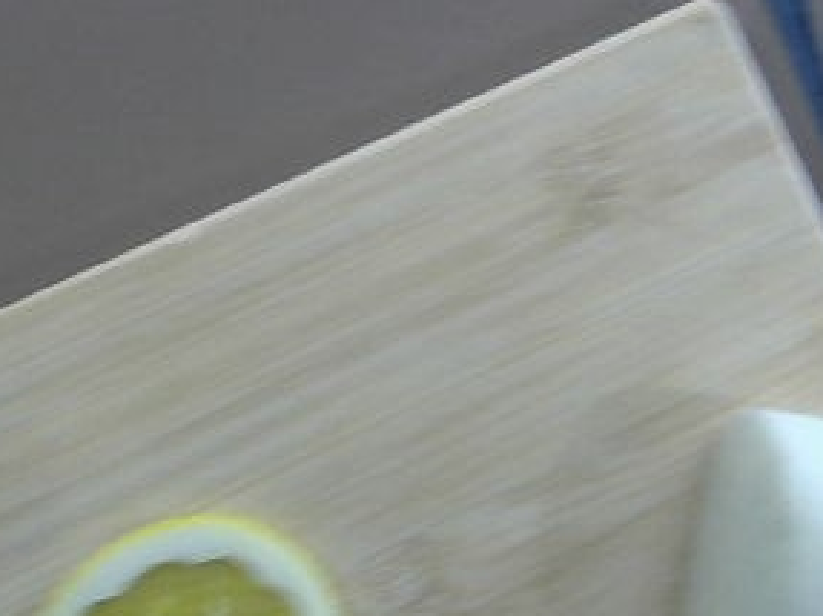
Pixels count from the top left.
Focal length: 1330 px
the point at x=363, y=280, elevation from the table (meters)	0.015
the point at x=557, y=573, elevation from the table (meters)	0.016
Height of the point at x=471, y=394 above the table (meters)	0.015
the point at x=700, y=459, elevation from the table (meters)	0.015
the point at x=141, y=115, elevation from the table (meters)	0.000
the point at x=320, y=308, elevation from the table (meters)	0.015
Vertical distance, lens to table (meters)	0.281
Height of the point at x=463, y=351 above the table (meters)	0.015
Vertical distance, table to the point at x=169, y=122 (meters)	0.000
